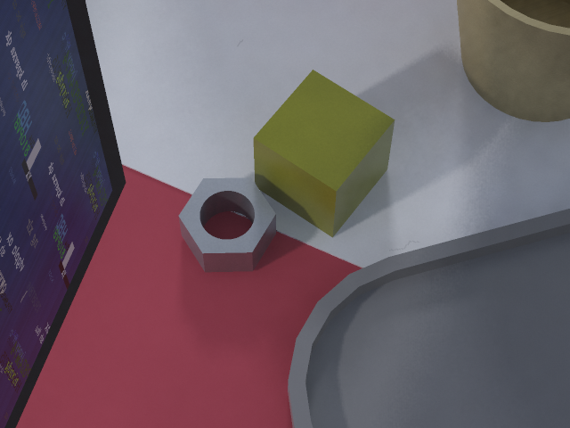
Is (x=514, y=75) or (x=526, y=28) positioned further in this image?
(x=514, y=75)

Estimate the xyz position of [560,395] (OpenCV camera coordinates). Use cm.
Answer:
(10.1, 6.6, 46.6)

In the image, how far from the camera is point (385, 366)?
0.47 metres

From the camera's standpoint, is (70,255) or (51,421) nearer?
(70,255)

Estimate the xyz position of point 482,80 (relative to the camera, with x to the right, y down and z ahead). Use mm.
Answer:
(80, -54, 515)

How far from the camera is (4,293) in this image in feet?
1.04

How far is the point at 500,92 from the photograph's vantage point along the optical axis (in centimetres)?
51.0

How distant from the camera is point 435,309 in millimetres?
481

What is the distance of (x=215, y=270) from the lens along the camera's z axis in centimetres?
49.0

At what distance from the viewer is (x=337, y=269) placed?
0.49 metres

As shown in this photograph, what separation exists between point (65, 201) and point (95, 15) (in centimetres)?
22.1

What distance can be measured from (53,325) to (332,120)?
0.15m

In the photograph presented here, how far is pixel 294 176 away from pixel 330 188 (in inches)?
0.74

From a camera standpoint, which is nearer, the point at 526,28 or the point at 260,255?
the point at 526,28

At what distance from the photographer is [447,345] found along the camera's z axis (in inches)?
18.69

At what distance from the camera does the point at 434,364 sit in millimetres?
471

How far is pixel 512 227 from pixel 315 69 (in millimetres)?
110
